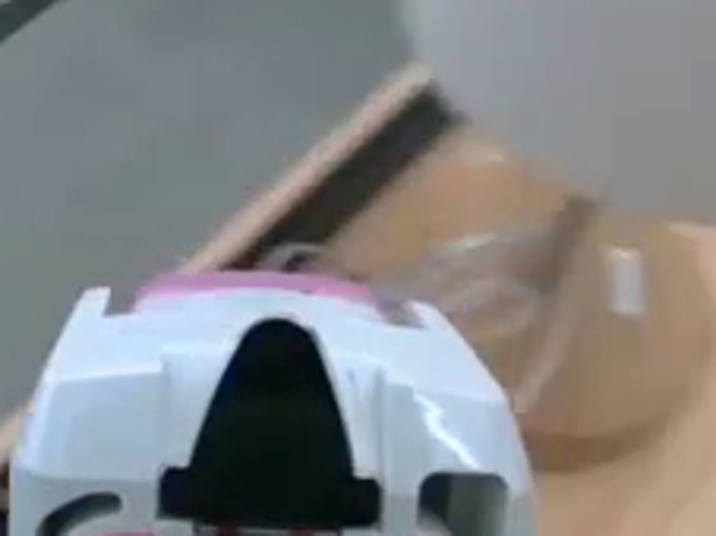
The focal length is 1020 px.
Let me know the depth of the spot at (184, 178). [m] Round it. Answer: 1.58 meters
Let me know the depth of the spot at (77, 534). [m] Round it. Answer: 0.07 meters
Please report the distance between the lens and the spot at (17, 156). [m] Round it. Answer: 1.57 meters
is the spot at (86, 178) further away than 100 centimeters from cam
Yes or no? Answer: yes
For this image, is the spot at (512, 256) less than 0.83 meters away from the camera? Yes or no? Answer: yes
